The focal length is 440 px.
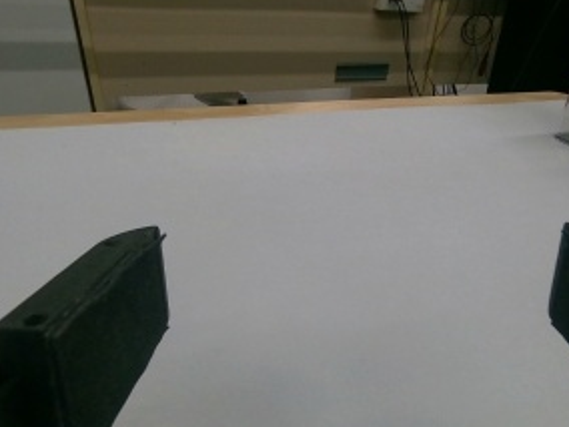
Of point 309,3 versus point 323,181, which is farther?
point 309,3

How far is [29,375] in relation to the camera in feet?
0.208

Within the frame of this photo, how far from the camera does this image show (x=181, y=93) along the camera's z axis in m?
1.434

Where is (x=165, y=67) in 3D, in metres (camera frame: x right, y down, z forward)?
(-0.367, -0.454, 1.380)

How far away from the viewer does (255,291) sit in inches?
8.64

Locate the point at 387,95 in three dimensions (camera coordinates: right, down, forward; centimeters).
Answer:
(39.5, -45.0, 163.9)

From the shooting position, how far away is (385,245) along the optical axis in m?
0.256

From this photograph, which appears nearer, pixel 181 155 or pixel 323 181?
pixel 323 181

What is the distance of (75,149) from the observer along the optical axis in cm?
35.6

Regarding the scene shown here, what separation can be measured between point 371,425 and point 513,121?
1.384 ft

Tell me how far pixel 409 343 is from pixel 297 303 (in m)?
0.056

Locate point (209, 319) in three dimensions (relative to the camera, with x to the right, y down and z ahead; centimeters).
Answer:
(-3.4, 4.9, 20.2)

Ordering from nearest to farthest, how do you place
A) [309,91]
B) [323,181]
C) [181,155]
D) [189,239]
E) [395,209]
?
[189,239]
[395,209]
[323,181]
[181,155]
[309,91]

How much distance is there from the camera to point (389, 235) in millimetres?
265

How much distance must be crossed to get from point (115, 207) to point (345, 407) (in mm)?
194

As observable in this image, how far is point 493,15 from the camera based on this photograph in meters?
1.590

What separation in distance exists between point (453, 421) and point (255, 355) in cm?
8.2

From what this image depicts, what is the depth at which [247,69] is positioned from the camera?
57.08 inches

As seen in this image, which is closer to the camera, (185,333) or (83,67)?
(185,333)

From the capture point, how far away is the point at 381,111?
473mm

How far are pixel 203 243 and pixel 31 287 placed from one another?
86 millimetres

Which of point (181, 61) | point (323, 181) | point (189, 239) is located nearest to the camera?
point (189, 239)

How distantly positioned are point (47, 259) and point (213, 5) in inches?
49.85
